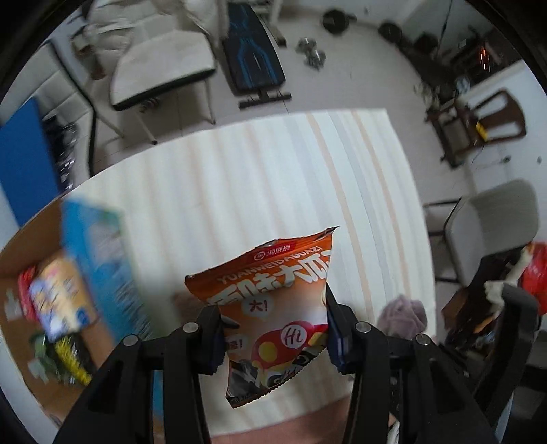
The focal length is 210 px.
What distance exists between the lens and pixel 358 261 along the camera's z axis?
273 millimetres

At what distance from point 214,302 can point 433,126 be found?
2.076 m

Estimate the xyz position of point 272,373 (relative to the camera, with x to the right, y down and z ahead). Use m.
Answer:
(-0.001, 0.062, 0.077)

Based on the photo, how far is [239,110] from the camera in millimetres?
971

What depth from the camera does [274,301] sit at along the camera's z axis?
8.4cm

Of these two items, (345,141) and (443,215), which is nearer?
(345,141)

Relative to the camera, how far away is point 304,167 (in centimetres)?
26.5

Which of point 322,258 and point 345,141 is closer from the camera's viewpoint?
point 322,258

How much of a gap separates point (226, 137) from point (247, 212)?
10.4cm

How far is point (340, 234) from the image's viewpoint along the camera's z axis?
0.270m

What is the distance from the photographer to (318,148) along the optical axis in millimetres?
270

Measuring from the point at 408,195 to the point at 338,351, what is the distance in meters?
0.322

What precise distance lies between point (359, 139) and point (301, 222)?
166mm

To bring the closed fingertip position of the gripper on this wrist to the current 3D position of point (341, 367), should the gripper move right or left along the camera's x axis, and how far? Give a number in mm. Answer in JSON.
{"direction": "right", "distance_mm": 25}

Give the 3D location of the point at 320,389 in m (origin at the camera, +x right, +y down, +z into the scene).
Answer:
(0.071, 0.246, 0.254)

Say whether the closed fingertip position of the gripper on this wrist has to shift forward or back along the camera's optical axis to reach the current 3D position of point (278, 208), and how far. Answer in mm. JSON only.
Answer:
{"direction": "forward", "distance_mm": 125}

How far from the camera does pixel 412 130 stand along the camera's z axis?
3.938 feet

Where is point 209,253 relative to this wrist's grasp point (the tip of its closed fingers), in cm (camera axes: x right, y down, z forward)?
(-7.7, -0.9, 10.7)

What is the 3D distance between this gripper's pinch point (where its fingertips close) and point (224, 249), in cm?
12.7

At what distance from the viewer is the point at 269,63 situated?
35.01 inches

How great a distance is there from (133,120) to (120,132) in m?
0.105

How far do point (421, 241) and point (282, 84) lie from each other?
1.169 m

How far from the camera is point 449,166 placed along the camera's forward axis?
4.196 ft

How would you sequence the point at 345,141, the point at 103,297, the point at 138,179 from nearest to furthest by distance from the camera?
the point at 103,297
the point at 138,179
the point at 345,141

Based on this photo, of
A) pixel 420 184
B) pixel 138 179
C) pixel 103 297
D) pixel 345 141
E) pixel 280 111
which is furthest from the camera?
pixel 420 184

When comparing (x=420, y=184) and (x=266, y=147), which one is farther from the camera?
(x=420, y=184)

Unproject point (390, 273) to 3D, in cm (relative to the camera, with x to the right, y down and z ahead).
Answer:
(17.6, 6.4, 28.3)
